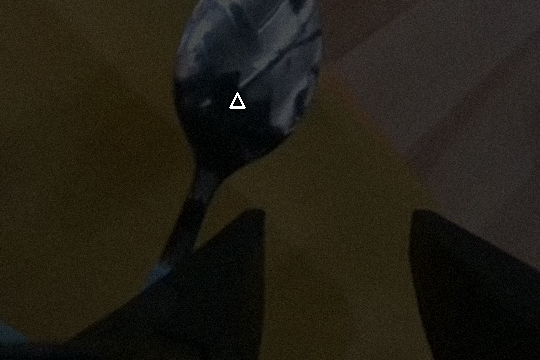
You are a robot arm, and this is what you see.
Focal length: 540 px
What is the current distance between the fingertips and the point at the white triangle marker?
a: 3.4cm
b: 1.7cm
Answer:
a: 3.4cm
